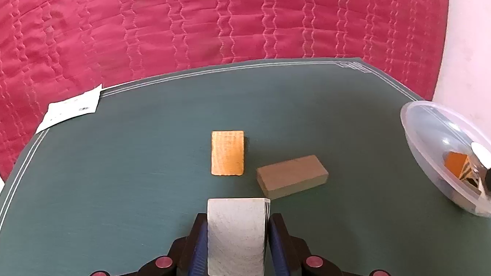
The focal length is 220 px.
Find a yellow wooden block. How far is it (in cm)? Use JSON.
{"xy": [226, 145], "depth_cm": 20.9}
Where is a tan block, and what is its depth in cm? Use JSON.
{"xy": [289, 177], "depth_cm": 18.8}
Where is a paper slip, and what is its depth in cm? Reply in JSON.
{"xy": [80, 104], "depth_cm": 34.5}
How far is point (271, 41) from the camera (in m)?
0.458
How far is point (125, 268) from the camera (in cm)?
13.9
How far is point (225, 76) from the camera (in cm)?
39.7
